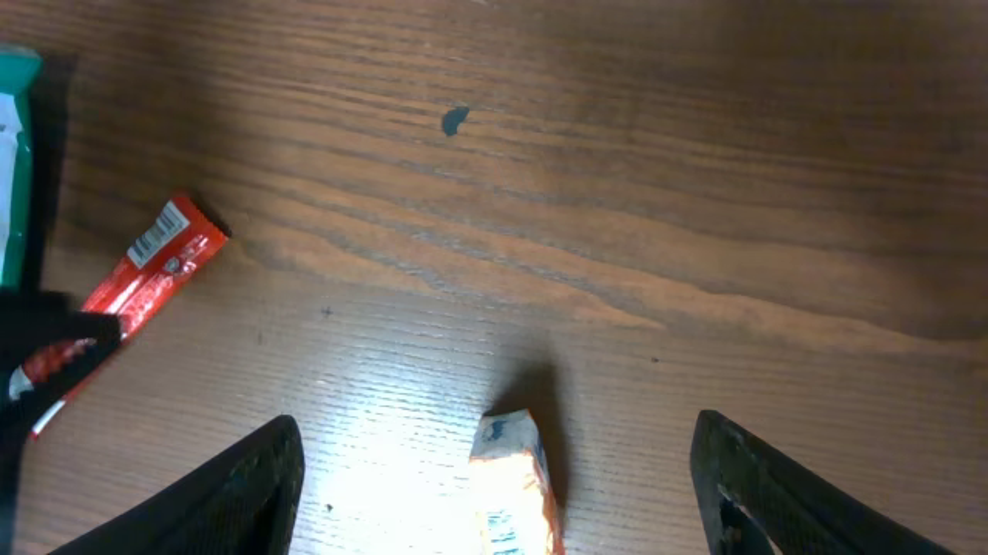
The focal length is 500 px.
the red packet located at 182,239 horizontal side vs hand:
Left
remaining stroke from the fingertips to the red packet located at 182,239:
155mm
